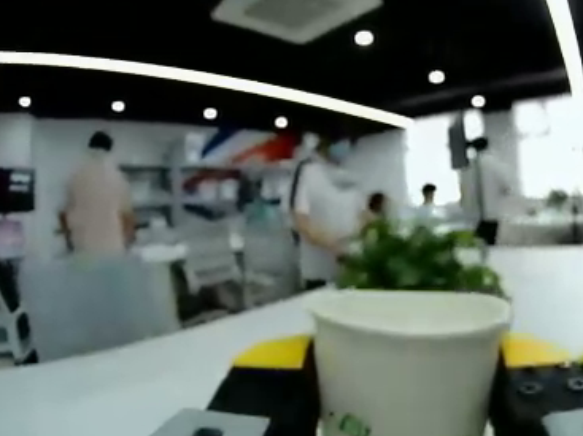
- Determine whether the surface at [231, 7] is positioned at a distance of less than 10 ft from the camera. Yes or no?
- yes
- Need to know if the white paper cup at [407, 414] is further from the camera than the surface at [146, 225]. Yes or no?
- no
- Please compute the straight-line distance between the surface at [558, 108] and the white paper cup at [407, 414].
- 19.1 ft
